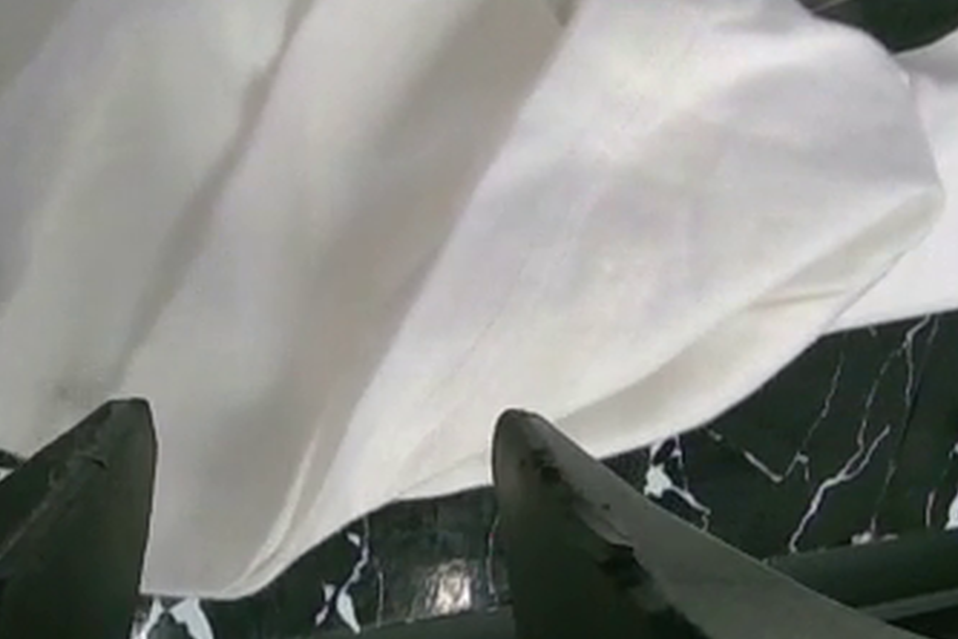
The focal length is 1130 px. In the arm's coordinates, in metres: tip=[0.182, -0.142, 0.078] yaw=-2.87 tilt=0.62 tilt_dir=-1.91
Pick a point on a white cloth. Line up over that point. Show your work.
White cloth: at (395, 148)
Where the gripper would land: (240, 331)
Offset right in the picture ≈ 0.029 m
Offset up in the picture ≈ 0.027 m
Picture right, in the arm's axes = (cos(yaw), sin(yaw)) = (cos(-2.87), sin(-2.87)) = (-0.963, -0.268)
Picture up, in the arm's axes = (-sin(yaw), cos(yaw)) = (0.268, -0.963)
Move = offset right × picture right + offset up × picture up = 0.029 × (-0.963, -0.268) + 0.027 × (0.268, -0.963) = (-0.021, -0.034) m
New position = tip + move = (0.182, -0.142) + (-0.021, -0.034) = (0.161, -0.176) m
Distance to move = √((-0.021)² + (-0.034)²) = 0.040 m
Lined up to begin with (within 0.02 m)? 0.040 ≥ 0.02, so no
